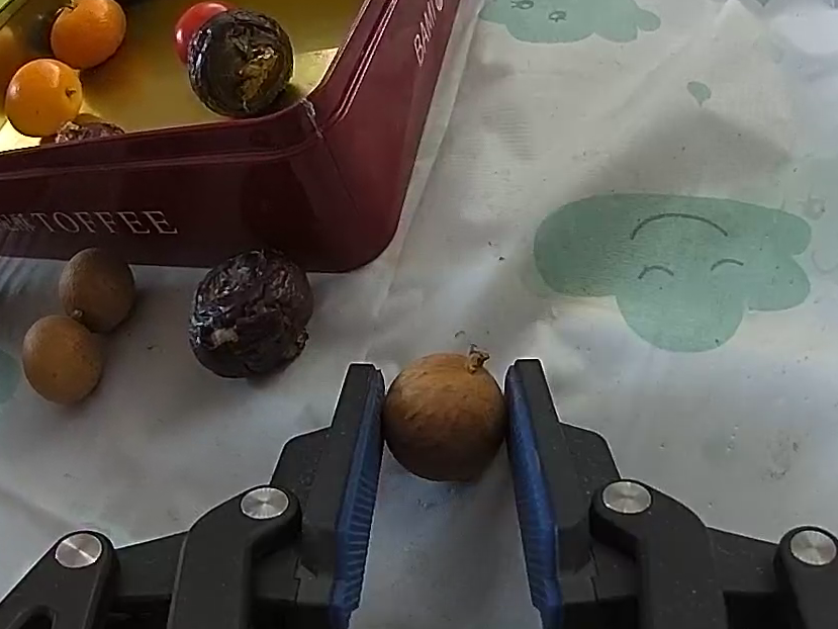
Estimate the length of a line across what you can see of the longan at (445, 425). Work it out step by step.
True size ≈ 2.5 cm
Opposite edges: (438, 353), (451, 482)
Apparent size = √((451 − 438)² + (482 − 353)²) = 130 px
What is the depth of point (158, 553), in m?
0.071
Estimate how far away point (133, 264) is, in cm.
17.8
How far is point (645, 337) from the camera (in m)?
0.131
